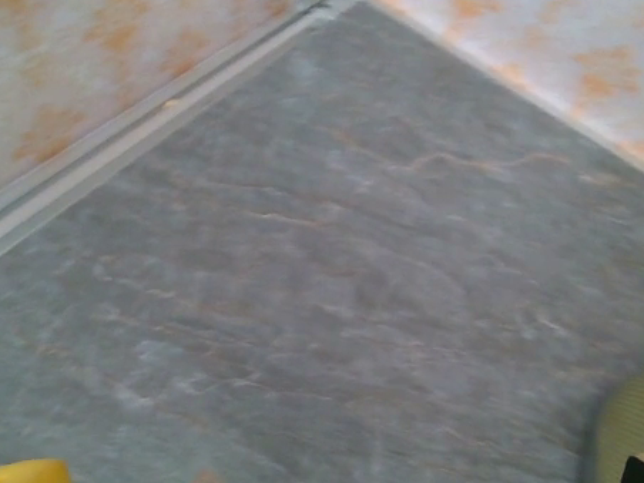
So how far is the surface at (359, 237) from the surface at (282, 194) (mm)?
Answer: 60
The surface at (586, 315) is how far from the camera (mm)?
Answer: 385
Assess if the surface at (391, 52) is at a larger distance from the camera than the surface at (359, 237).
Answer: Yes.
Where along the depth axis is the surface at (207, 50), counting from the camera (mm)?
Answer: 517
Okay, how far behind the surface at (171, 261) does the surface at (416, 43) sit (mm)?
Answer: 194
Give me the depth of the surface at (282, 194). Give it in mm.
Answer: 387
